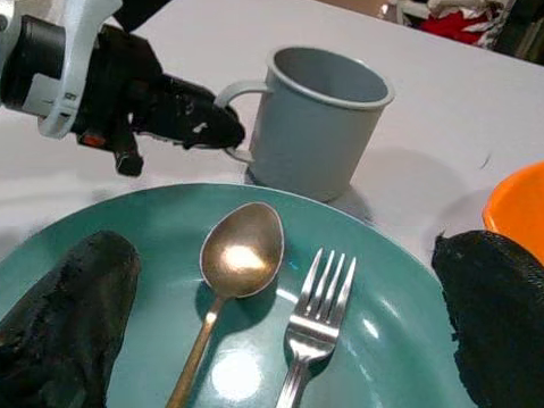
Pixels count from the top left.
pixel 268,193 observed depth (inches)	10
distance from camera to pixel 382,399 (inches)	8
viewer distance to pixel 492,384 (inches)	3
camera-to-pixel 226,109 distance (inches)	10
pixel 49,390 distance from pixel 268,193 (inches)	8
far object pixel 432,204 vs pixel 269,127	pixel 432,204
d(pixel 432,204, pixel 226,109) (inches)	7
